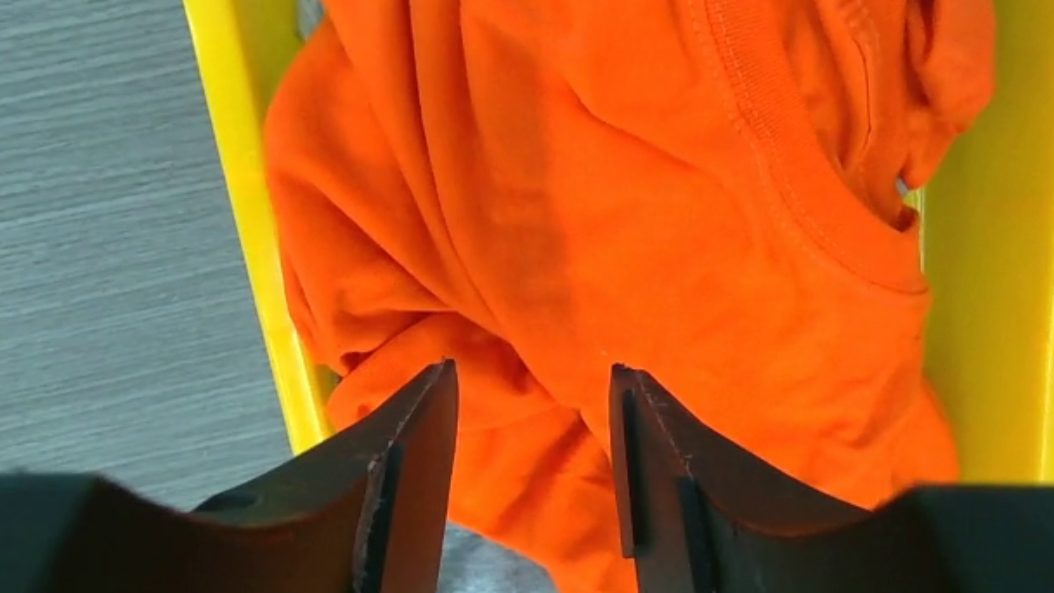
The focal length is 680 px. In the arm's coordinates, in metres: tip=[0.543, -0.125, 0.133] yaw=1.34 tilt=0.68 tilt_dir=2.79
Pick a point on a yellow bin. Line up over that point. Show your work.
Yellow bin: at (1006, 205)
Where the gripper would land: (524, 337)
Error right in the image ≈ 0.163 m
Error up in the image ≈ 0.034 m
Image right, in the arm's axes = (cos(yaw), sin(yaw)) = (cos(1.34), sin(1.34)) = (0.229, 0.973)
Image up, in the arm's axes = (-sin(yaw), cos(yaw)) = (-0.973, 0.229)
Move = error right × image right + error up × image up = 0.163 × (0.229, 0.973) + 0.034 × (-0.973, 0.229) = (0.004, 0.166) m
New position = tip + move = (0.543, -0.125) + (0.004, 0.166) = (0.547, 0.041) m
Length of the move = √(0.004² + 0.166²) = 0.166 m
Lined up before the move (within 0.02 m)? 0.166 ≥ 0.02, so no
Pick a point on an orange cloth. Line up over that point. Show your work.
Orange cloth: at (586, 130)
Where the gripper would land: (524, 337)
Error right in the image ≈ 0.015 m
Error up in the image ≈ 0.055 m
Image right, in the arm's axes = (cos(yaw), sin(yaw)) = (cos(1.34), sin(1.34)) = (0.229, 0.973)
Image up, in the arm's axes = (-sin(yaw), cos(yaw)) = (-0.973, 0.229)
Move = error right × image right + error up × image up = 0.015 × (0.229, 0.973) + 0.055 × (-0.973, 0.229) = (-0.050, 0.027) m
New position = tip + move = (0.543, -0.125) + (-0.050, 0.027) = (0.493, -0.098) m
Length of the move = √((-0.050)² + 0.027²) = 0.057 m
Lined up before the move (within 0.02 m)? 0.057 ≥ 0.02, so no
